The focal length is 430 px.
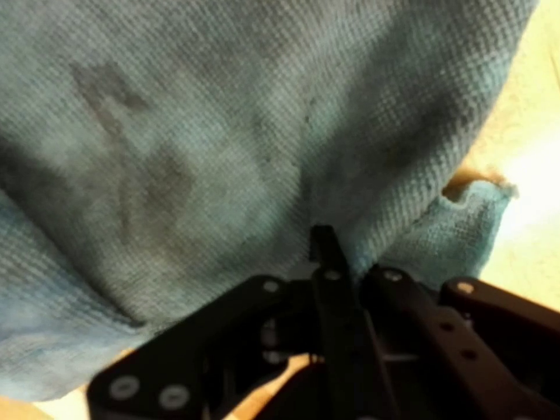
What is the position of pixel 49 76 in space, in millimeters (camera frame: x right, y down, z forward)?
(-74, -43, 134)

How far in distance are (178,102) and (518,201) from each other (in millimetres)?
133

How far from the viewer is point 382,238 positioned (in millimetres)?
135

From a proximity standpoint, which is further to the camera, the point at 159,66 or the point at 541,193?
the point at 541,193

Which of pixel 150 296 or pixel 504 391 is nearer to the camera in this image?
pixel 504 391

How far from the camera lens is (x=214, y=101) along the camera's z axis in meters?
0.142

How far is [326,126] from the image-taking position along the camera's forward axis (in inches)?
5.73

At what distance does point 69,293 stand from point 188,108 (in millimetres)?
81

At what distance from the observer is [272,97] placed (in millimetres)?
139

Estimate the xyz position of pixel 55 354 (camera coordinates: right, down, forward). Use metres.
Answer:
(-0.093, 0.060, 0.174)

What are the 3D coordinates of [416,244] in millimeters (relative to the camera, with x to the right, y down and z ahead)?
(50, 13, 159)

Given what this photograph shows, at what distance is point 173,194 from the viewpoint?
0.511 feet

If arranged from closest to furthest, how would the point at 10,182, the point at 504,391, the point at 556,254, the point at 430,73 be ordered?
1. the point at 504,391
2. the point at 430,73
3. the point at 10,182
4. the point at 556,254

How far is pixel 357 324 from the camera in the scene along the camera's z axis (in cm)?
9.7

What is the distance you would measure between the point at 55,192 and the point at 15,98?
0.113 ft

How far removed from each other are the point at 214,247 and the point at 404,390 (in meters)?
0.095

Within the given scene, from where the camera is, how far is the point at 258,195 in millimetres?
158

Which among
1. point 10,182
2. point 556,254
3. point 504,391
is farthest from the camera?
point 556,254

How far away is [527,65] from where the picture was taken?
14.2 cm

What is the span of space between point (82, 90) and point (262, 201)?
0.071 metres

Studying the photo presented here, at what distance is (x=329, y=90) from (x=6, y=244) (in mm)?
119

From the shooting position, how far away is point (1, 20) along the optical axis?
0.422 ft

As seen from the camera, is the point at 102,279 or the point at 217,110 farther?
the point at 102,279
